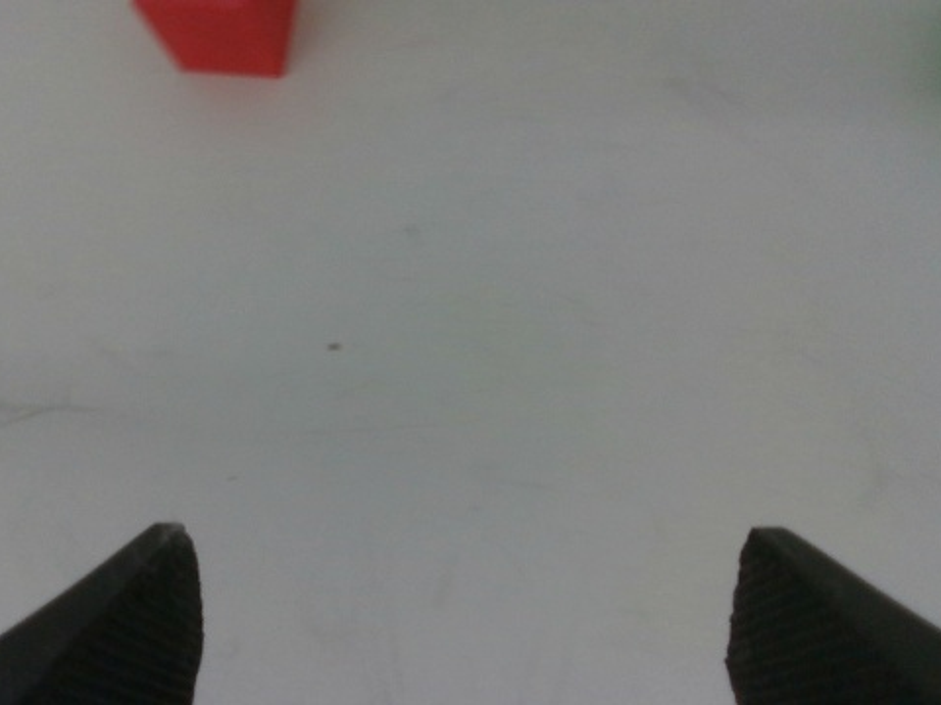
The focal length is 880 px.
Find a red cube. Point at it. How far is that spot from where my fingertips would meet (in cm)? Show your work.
Where the fingertips would meet: at (459, 596), depth ≈ 11.9 cm
Red cube: at (224, 36), depth ≈ 38.1 cm
Ahead = object depth - fingertip depth = 38.1 - 11.9 = 26.2 cm
Right of the fingertips ≈ -8.5 cm
Down from the fingertips ≈ -17.0 cm
Total distance = sqrt(ahead^2 + right^2 + down^2) = sqrt(26.2^2 + (-8.5)^2 + (-17.0)^2) = 32.4 cm
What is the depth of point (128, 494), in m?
0.360
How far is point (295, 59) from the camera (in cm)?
40.9
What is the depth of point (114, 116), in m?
0.414
